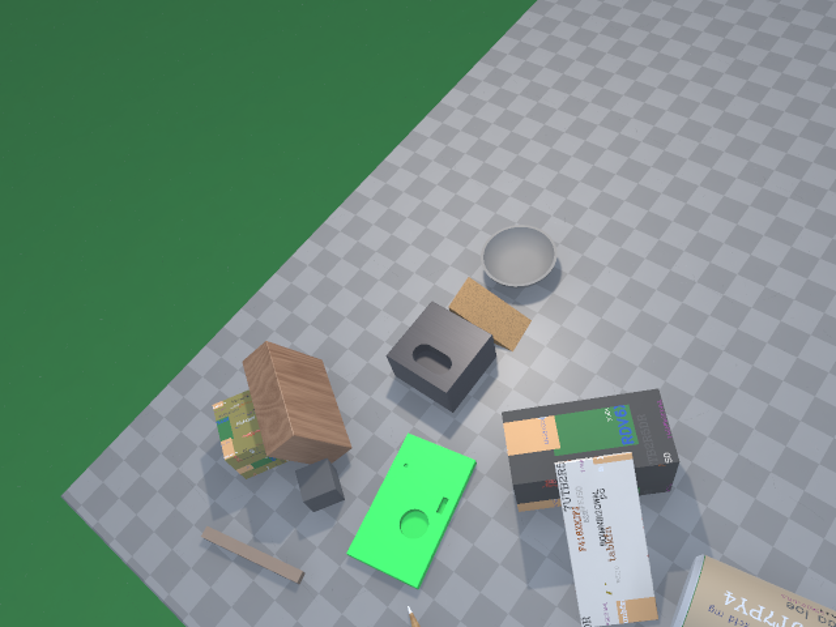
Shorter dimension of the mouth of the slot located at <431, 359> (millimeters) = 22
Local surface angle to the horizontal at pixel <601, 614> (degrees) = 36
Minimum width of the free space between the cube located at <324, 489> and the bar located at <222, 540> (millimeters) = 52
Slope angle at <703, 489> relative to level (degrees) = 0
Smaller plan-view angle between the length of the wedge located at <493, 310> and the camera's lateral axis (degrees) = 32
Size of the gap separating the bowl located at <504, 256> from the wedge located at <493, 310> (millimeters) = 14
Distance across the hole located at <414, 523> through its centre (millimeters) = 27
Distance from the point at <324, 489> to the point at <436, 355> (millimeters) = 167
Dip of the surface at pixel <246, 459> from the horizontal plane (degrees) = 89
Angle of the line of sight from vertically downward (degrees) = 34
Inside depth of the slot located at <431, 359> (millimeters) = 14
